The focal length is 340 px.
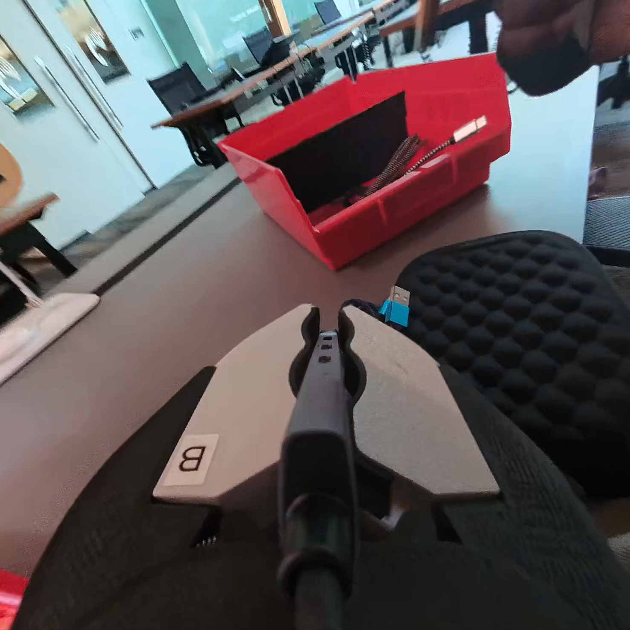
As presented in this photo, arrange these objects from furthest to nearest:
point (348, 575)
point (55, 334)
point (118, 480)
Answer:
point (55, 334)
point (118, 480)
point (348, 575)

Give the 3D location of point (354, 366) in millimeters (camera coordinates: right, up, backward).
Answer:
(13, -16, -104)

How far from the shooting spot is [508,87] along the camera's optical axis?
1.733ft

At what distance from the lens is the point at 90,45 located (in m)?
4.339

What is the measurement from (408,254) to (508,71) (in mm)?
141

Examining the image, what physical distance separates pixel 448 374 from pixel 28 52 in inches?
218.98

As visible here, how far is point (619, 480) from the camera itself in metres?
0.121

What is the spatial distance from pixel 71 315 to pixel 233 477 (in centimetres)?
52.9

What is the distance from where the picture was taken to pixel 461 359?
17.9cm

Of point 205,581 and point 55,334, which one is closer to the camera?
point 205,581

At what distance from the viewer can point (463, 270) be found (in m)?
0.231

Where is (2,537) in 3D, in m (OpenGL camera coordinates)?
(-0.209, -0.151, -0.232)

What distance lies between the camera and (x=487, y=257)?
232mm

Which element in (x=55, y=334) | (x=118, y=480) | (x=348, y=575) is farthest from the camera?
(x=55, y=334)

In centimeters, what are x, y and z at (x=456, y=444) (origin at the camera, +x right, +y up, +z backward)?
(3.2, -2.9, -7.3)

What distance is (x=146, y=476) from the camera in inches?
2.73

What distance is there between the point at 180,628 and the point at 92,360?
400 millimetres

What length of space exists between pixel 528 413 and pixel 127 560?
15.5 centimetres

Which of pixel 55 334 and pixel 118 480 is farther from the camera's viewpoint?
pixel 55 334

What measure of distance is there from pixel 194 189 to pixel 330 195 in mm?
504

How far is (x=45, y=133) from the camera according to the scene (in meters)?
4.046

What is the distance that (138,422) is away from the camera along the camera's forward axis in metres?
0.270
